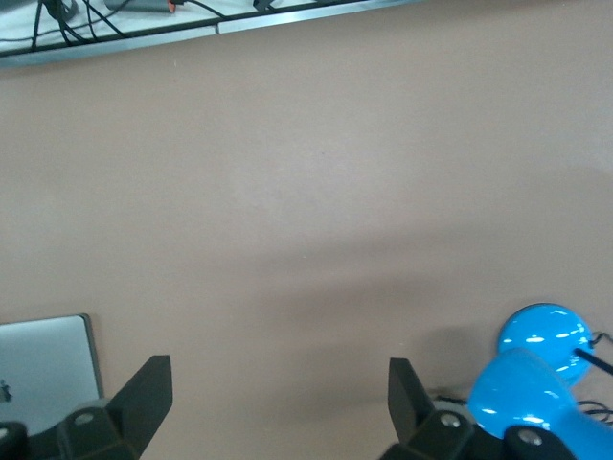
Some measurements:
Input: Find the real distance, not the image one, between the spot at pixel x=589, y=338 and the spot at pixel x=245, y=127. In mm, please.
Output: 609 mm
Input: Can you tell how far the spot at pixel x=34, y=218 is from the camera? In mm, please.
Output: 575 mm
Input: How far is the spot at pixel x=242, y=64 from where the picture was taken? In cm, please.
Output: 54.8 cm
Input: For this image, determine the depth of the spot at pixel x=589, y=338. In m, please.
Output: 0.556 m
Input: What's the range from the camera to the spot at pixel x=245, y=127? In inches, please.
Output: 21.9 in
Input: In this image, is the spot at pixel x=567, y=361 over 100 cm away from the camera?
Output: nope
